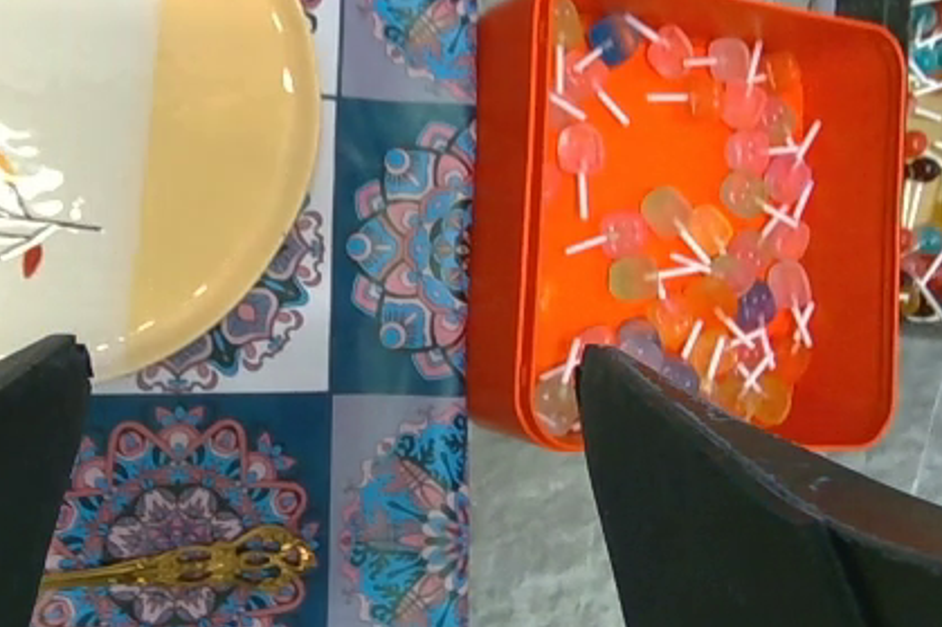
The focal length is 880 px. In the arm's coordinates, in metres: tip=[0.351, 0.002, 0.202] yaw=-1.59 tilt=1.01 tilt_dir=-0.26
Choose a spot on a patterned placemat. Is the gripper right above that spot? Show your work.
Patterned placemat: pixel (311, 416)
Where the gripper would land: (177, 346)
Offset right in the picture ≈ 0.055 m
Offset up in the picture ≈ -0.027 m
Picture right, in the arm's axes = (cos(yaw), sin(yaw)) = (cos(-1.59), sin(-1.59)) = (-0.019, -1.000)
Picture up, in the arm's axes = (-sin(yaw), cos(yaw)) = (1.000, -0.019)
Move = offset right * picture right + offset up * picture up = 0.055 * (-0.019, -1.000) + (-0.027) * (1.000, -0.019) = (-0.028, -0.054) m
New position = tip + move = (0.351, 0.002) + (-0.028, -0.054) = (0.323, -0.052) m
Length of the move = sqrt((-0.028)^2 + (-0.054)^2) = 0.061 m
Lined up (within 0.02 m)? 0.061 >= 0.02, so no
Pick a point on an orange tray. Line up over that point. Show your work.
Orange tray: pixel (850, 61)
Where the gripper would land: (177, 346)
Offset right in the picture ≈ 0.297 m
Offset up in the picture ≈ 0.131 m
Picture right, in the arm's axes = (cos(yaw), sin(yaw)) = (cos(-1.59), sin(-1.59)) = (-0.019, -1.000)
Picture up, in the arm's axes = (-sin(yaw), cos(yaw)) = (1.000, -0.019)
Move = offset right * picture right + offset up * picture up = 0.297 * (-0.019, -1.000) + 0.131 * (1.000, -0.019) = (0.125, -0.299) m
New position = tip + move = (0.351, 0.002) + (0.125, -0.299) = (0.476, -0.297) m
Length of the move = sqrt(0.125^2 + (-0.299)^2) = 0.324 m
Lined up to begin with (within 0.02 m)? 0.324 >= 0.02, so no
